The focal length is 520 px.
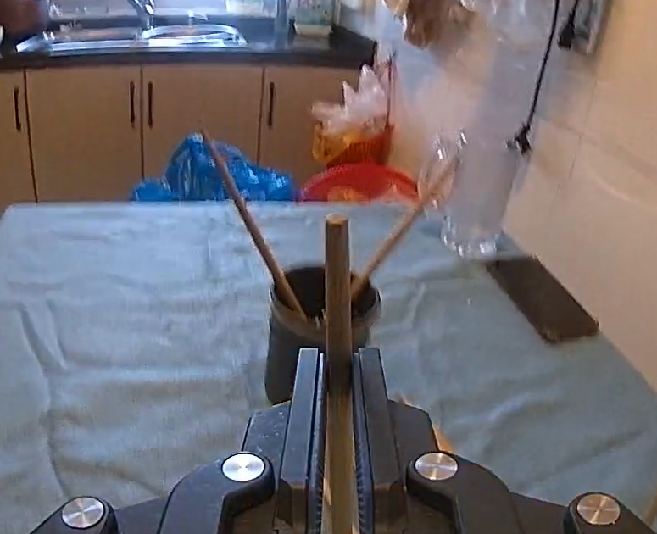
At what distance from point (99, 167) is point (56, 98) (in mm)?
259

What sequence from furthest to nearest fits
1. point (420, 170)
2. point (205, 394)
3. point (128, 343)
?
point (420, 170), point (128, 343), point (205, 394)

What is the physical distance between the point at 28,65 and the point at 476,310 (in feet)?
4.646

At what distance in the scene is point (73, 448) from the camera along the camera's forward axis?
0.339m

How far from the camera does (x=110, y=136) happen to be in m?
1.453

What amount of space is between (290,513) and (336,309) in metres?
0.053

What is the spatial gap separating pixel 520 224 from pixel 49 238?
0.762 metres

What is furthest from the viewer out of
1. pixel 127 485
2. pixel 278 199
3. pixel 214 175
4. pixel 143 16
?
pixel 143 16

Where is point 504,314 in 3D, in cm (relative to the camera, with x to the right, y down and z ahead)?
(19.9, 5.6, 56.6)

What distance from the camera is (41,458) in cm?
32.3

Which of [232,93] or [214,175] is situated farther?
[232,93]

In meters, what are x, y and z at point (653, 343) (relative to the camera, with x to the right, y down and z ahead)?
(0.442, 0.113, 0.610)

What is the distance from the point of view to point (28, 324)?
44.2 centimetres

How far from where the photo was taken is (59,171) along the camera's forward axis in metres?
1.463

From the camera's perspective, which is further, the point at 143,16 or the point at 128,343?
the point at 143,16

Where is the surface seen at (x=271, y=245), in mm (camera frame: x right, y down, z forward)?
(-69, -26, 635)

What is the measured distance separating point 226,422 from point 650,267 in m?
0.573

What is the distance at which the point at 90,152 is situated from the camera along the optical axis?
4.787ft

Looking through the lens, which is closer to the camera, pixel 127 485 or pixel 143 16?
pixel 127 485

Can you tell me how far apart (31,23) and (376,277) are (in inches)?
65.04

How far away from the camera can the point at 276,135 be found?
1.590 m

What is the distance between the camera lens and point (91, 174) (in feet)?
4.911

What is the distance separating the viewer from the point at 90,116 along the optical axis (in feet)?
4.606
